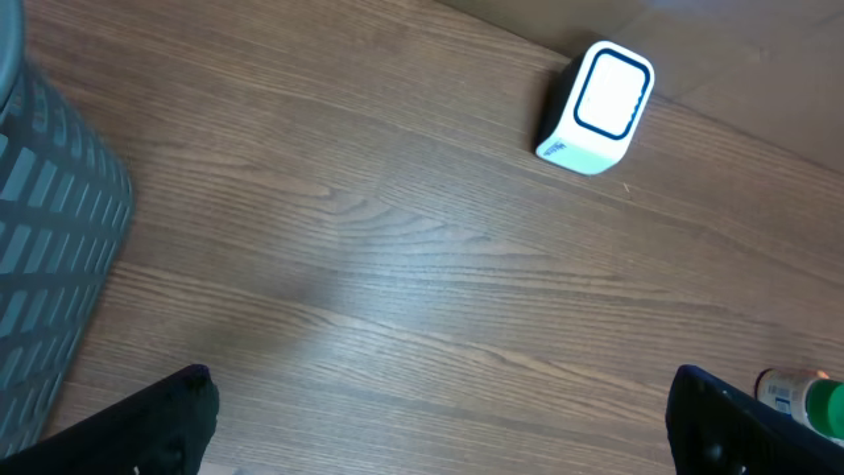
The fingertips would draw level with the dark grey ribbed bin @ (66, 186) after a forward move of 16.5 cm.
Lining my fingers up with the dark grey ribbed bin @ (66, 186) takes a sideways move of 20.9 cm to the left.
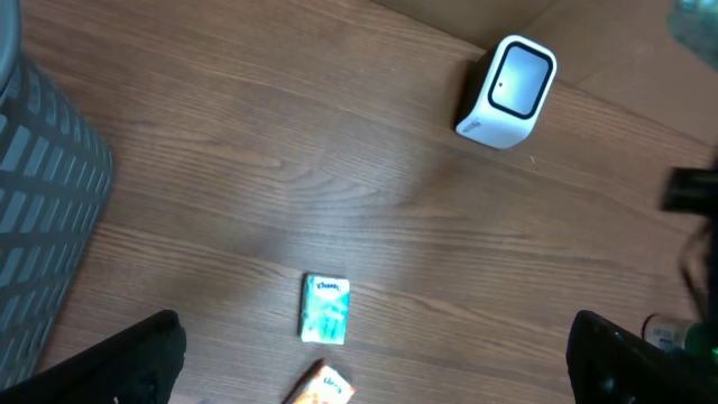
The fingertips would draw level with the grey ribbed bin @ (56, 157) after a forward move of 16.4 cm.
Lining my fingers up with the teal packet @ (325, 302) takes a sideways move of 4.0 cm to the left.
